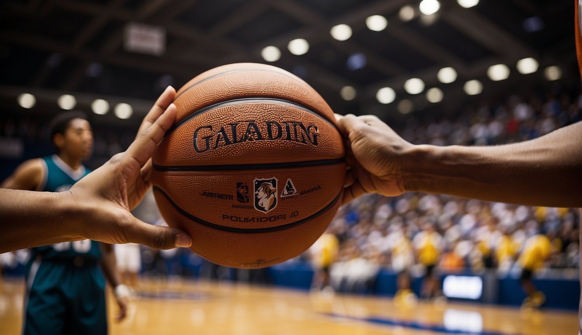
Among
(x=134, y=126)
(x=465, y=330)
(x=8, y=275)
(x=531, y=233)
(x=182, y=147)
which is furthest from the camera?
(x=134, y=126)

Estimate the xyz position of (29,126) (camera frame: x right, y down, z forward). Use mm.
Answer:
(-9735, -1518, 17656)

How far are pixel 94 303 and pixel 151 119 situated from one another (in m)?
1.34

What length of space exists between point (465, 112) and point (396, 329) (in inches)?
447

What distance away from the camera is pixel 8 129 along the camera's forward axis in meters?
17.1

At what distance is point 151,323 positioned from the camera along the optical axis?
17.1 ft

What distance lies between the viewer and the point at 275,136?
1.39 m

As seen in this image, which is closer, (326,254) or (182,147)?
(182,147)

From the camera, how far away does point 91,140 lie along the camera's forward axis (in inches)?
109

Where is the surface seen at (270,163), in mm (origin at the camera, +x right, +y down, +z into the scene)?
(-60, -12, 1383)

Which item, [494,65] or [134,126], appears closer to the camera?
[494,65]

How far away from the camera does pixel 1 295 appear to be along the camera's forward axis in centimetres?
855

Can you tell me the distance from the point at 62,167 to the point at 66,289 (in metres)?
0.71

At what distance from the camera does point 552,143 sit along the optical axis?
1194mm

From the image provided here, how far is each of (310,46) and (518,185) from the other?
39.9 ft

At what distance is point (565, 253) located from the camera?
26.6ft

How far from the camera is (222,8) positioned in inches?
436

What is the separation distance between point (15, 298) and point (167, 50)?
25.6 feet

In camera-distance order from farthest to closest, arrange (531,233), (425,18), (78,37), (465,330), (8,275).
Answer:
(8,275)
(78,37)
(425,18)
(531,233)
(465,330)

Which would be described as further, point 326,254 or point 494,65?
point 494,65

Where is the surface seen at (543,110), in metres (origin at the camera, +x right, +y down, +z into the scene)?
(6.54, -1.48, 12.30)

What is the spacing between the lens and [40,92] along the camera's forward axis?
15.2 metres

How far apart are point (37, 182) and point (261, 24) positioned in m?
10.1
